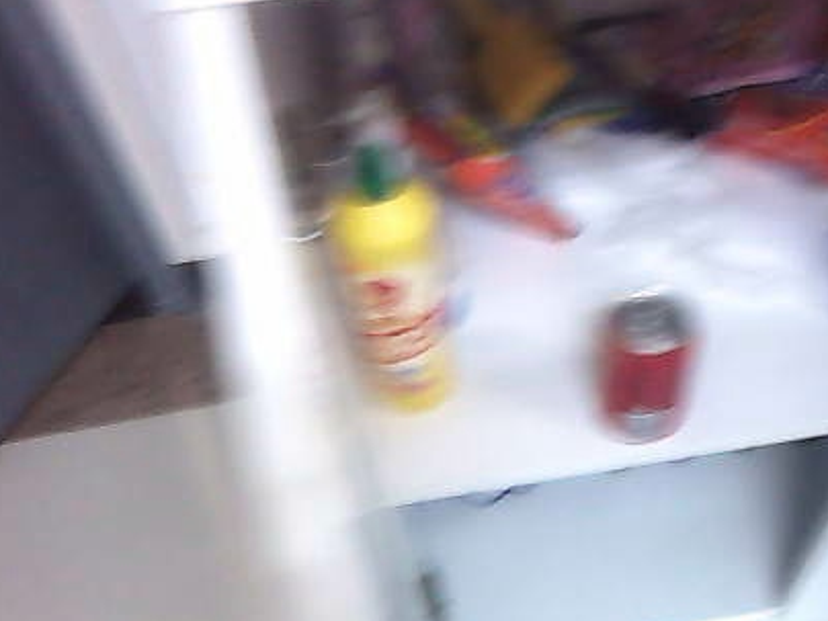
Q1. Planning a pinch grasp on the yellow bottle near (384, 224): how wide is it? In inches, please.
A1. 2.6 in.

Q2. Teleop here, how wide is the red can near (648, 330) so I can set the jaws? In inches, please.
A2. 2.2 in.

